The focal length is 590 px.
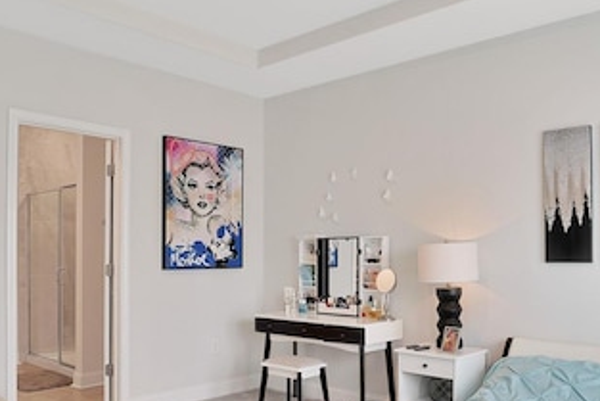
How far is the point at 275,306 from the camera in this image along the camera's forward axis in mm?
5273

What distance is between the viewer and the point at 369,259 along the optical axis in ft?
14.9

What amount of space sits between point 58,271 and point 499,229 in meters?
4.66

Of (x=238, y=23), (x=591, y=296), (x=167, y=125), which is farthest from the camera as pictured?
(x=167, y=125)

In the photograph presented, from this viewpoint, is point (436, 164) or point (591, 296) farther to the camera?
point (436, 164)

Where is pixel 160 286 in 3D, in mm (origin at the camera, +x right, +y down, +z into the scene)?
(-1087, 685, 4623)

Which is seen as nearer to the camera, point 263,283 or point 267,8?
point 267,8

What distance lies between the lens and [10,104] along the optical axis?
12.9ft

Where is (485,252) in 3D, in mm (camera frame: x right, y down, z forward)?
(1239, 350, 3862)

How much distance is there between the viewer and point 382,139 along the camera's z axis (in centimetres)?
457

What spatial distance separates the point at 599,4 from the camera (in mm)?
3334

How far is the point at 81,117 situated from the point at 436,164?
2.51 m

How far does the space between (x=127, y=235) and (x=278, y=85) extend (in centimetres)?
176

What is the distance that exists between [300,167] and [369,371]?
1.82 meters

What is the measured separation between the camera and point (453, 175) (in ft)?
13.5

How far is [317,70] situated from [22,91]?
6.76ft

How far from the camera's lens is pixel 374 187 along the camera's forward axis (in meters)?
4.60

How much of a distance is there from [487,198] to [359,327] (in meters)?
1.23

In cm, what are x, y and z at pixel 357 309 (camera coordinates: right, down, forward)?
(45, 86, 453)

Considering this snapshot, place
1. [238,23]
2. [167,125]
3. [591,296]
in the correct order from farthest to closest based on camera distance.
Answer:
1. [167,125]
2. [238,23]
3. [591,296]

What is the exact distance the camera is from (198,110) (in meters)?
5.00

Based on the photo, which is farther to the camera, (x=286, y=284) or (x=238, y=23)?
(x=286, y=284)

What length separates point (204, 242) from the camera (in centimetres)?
493
